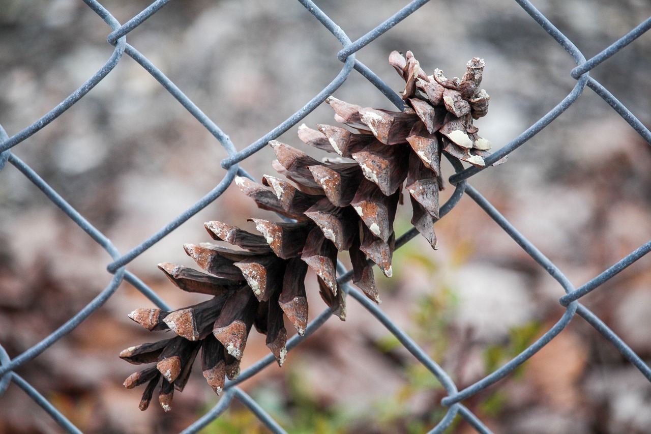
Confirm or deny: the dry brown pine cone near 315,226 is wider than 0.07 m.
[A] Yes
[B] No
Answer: B
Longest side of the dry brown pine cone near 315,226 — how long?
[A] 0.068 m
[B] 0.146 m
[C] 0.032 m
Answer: B
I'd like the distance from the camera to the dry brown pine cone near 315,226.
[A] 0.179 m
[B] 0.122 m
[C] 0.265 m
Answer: C
